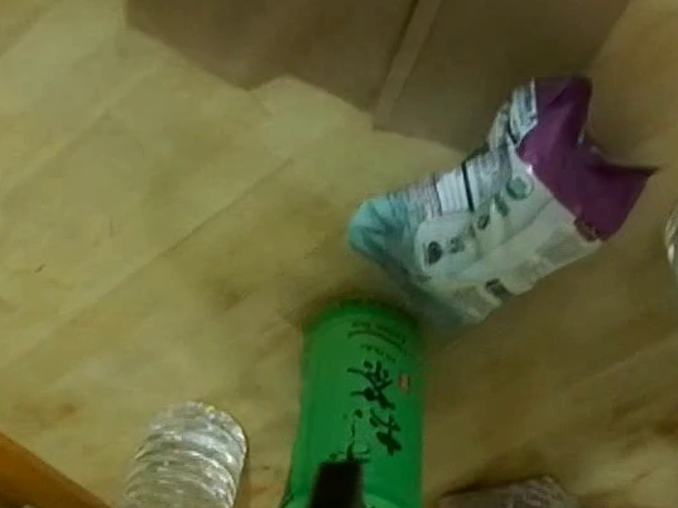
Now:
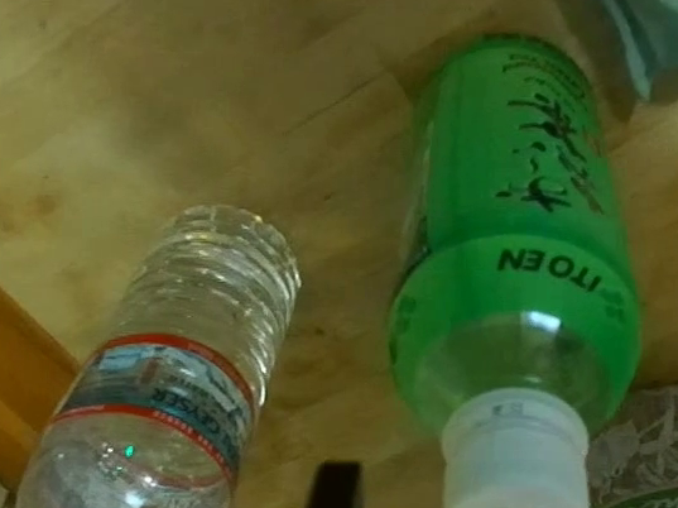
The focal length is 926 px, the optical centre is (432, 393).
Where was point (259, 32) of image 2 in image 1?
[197, 304]
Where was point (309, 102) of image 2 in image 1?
[236, 339]
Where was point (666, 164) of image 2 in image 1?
[480, 353]
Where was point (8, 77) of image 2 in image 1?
[36, 341]
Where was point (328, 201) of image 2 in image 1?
[258, 392]
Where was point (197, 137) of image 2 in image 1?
[165, 363]
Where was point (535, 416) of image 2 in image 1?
out of view
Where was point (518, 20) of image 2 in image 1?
[363, 284]
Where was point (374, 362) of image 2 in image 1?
hidden
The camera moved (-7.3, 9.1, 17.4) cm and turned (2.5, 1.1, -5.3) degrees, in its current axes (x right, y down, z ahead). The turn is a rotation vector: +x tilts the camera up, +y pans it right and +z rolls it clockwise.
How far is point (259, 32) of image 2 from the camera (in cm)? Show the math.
In image 1: (197, 304)
Lens distortion: small
Without the rotation = (197, 304) rotated by (-2.5, -1.1, 5.3) degrees = (186, 322)
Disparity in y = 322 - 32 = 290 px
Pixels from centre = 322 - 393 = -71 px
Depth = (focal length × move down - pixels from centre × move ahead) / disparity = (926 × 9.1 - (-71) × 17.4) / 290 = (8426.6 - (-1235.4)) / 290 = 9662 / 290 = 33.3 cm
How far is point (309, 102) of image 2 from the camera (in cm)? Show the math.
In image 1: (236, 339)
Lens distortion: small
Without the rotation = (236, 339) rotated by (-2.5, -1.1, 5.3) degrees = (222, 361)
Disparity in y = 361 - 102 = 259 px
Pixels from centre = 361 - 393 = -32 px
Depth = (focal length × move down - pixels from centre × move ahead) / disparity = (926 × 9.1 - (-32) × 17.4) / 259 = (8426.6 - (-556.8)) / 259 = 8983.4 / 259 = 34.7 cm
